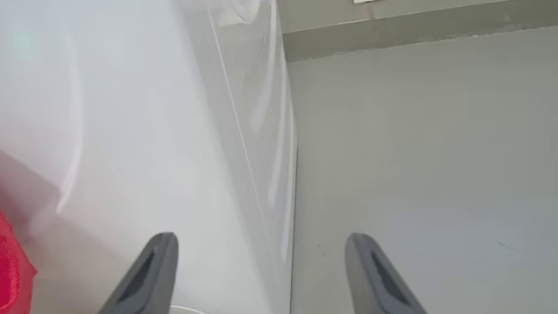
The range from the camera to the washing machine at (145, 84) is 23.1 centimetres.
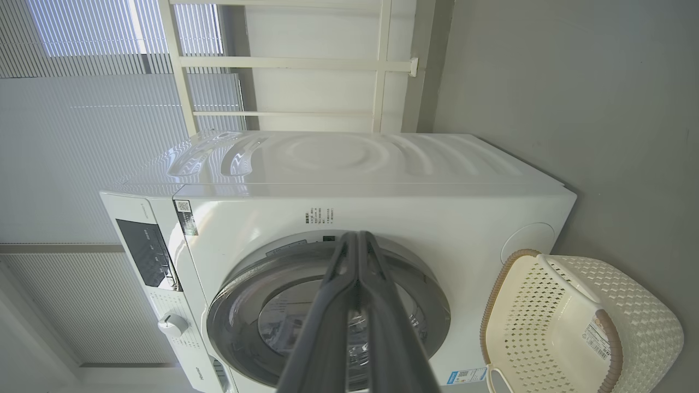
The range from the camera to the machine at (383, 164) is 50.1 centimetres.
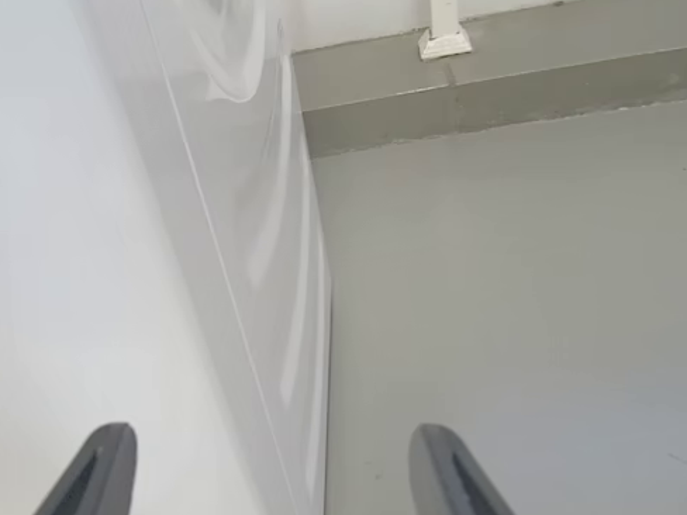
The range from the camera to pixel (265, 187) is 38.7 centimetres.
